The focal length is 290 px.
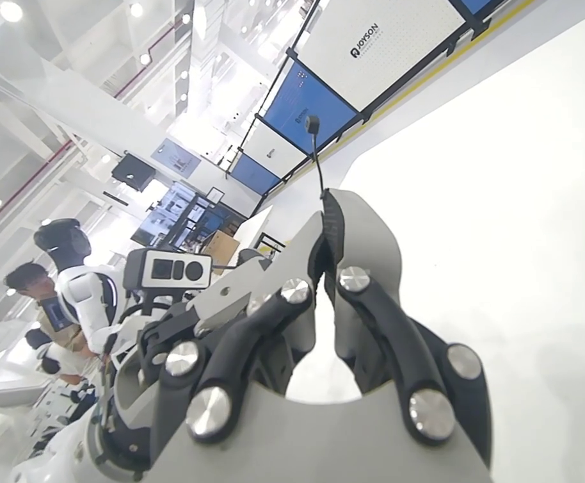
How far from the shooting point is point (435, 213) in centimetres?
32.4

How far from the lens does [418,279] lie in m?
0.300

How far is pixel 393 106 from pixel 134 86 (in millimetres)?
4175

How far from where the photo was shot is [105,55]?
4428 mm

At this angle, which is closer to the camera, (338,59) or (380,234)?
(380,234)

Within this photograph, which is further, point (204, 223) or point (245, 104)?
point (245, 104)

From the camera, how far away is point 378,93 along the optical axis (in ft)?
8.989

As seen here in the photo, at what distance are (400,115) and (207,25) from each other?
430.1 cm

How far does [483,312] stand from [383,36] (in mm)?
2812

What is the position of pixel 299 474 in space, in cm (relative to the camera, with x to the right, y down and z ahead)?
(0.2, 4.2, 5.9)

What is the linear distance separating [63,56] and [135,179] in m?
1.684

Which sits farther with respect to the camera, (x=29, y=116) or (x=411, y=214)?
(x=29, y=116)

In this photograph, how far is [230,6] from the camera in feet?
16.316

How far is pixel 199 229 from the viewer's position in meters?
4.293

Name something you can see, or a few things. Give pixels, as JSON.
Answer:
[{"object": "zip tie", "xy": [317, 157]}]

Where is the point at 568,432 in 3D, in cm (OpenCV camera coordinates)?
(15.1, 10.4, 14.2)

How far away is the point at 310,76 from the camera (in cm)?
300.6

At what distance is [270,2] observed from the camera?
16.363 ft
